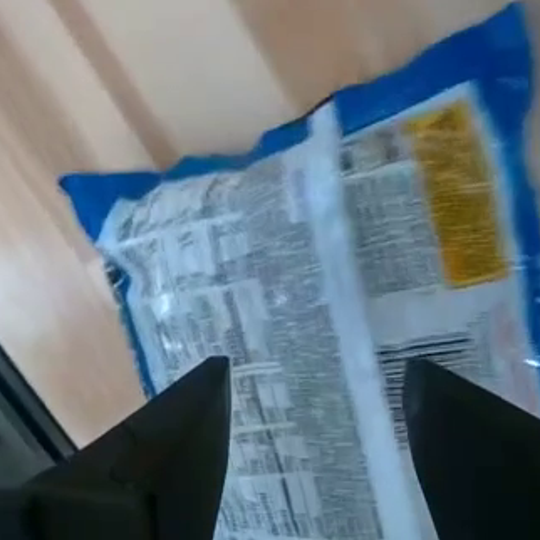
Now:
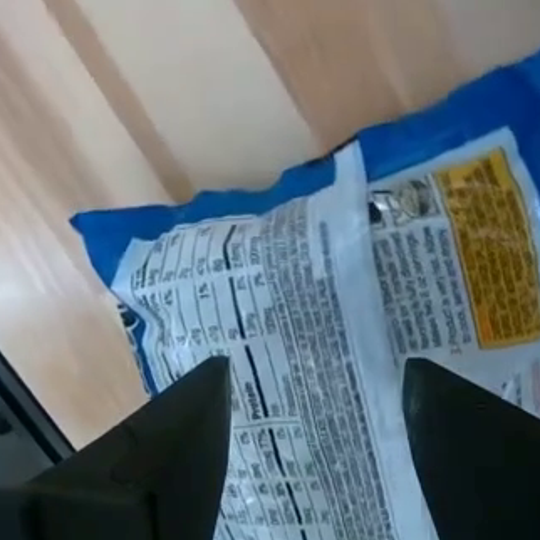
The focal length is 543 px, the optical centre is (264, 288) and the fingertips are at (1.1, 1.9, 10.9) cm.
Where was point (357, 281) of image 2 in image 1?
[331, 225]
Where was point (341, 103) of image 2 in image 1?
[315, 70]
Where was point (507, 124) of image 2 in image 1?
[469, 78]
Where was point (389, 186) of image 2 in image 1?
[361, 138]
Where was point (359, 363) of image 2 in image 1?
[334, 304]
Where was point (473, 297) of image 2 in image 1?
[440, 239]
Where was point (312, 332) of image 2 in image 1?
[290, 276]
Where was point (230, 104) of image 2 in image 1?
[212, 73]
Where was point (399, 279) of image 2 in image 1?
[371, 222]
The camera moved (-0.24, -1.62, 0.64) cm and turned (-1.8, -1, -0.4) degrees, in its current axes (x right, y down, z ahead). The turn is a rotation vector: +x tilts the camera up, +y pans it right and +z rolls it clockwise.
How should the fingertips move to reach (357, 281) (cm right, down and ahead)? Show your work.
Same point in image 1: (331, 225)
Lens distortion: small
Without the rotation = (331, 225) rotated by (1.8, 1, 0.4) degrees = (341, 208)
Disparity in y = 208 - 281 = -73 px
Pixels from centre = 208 - 288 = -80 px
Depth = (focal length · move down - pixels from centre · move ahead) / disparity = (543 · (-1.62) - (-80) · 0.64) / (-73) = (-879.66 - (-51.2)) / (-73) = -828.46 / (-73) = 11.3 cm
Right of the camera = (x - centre x) · depth / focal length = (357 - 264) · 11.3 / 543 = 1.9 cm
Down from the camera = (y - centre y) · depth / focal length = (281 - 288) · 11.3 / 543 = -0.1 cm
Offset = (right, down, depth) - fingertips = (1.9, -0.1, 11.3) - (1.1, 1.9, 10.9) = (0.8, -2.0, 0.4) cm
Between the fingers? maybe
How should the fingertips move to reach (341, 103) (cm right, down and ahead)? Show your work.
Same point in image 1: (315, 70)
Lens distortion: small
Without the rotation = (315, 70) rotated by (1.8, 1, 0.4) degrees = (327, 50)
Disparity in y = 50 - 103 = -53 px
Pixels from centre = 50 - 288 = -238 px
Depth = (focal length · move down - pixels from centre · move ahead) / disparity = (543 · (-1.62) - (-238) · 0.64) / (-53) = (-879.66 - (-152.32)) / (-53) = -727.34 / (-53) = 13.7 cm
Right of the camera = (x - centre x) · depth / focal length = (341 - 264) · 13.7 / 543 = 1.9 cm
Down from the camera = (y - centre y) · depth / focal length = (103 - 288) · 13.7 / 543 = -4.7 cm
Offset = (right, down, depth) - fingertips = (1.9, -4.7, 13.7) - (1.1, 1.9, 10.9) = (0.8, -6.6, 2.8) cm
Between the fingers? no
